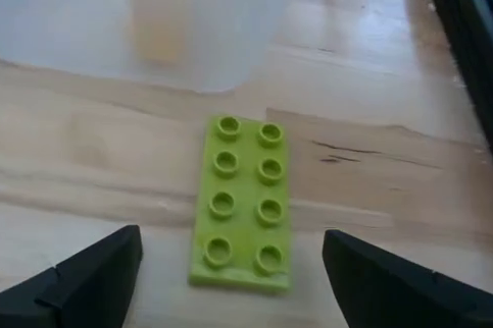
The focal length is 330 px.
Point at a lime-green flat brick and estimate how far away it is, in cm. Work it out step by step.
Location: (244, 204)
Edges: (198, 199), (288, 208)
Apparent span = sqrt((288 - 198)**2 + (208 - 199)**2) = 90 px
Physical span ~ 3.1 cm
Distance from the camera = focal length * physical span / apparent span = 330 * 3.1 / 90 = 11.4 cm
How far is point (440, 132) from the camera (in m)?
0.15
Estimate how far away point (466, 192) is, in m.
0.14
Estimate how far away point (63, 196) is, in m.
0.11
